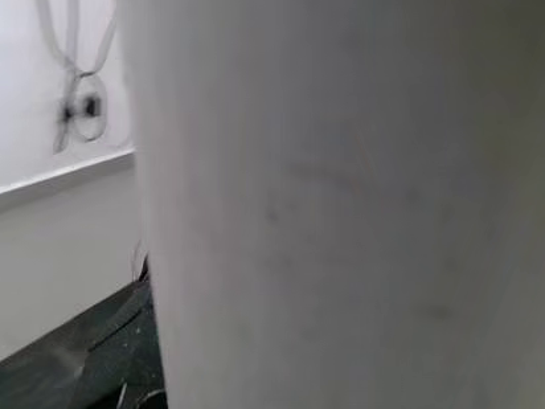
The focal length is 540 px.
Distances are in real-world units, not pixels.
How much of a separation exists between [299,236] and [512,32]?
2.7cm

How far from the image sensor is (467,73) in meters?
0.046

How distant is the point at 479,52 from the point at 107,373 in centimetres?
5.8

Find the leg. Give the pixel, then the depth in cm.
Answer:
[398, 176], 5.0 cm

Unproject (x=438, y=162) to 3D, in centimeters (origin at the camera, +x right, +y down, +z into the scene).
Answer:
(1.5, -0.4, 4.9)

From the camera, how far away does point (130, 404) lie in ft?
0.216

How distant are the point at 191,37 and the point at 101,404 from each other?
0.150ft

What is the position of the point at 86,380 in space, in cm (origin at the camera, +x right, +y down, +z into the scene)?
(-2.4, 2.3, 7.1)

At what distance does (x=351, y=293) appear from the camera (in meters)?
0.055

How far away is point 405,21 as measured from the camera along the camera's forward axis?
4.6 cm

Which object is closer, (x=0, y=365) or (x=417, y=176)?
(x=417, y=176)

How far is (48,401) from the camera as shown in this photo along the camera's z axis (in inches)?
12.16

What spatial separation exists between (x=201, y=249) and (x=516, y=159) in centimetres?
3.2

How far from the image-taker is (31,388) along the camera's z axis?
12.35 inches

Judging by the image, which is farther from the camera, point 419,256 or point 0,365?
point 0,365

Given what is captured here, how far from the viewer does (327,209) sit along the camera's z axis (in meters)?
0.052

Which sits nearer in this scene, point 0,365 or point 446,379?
point 446,379

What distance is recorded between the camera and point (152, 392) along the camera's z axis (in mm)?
67
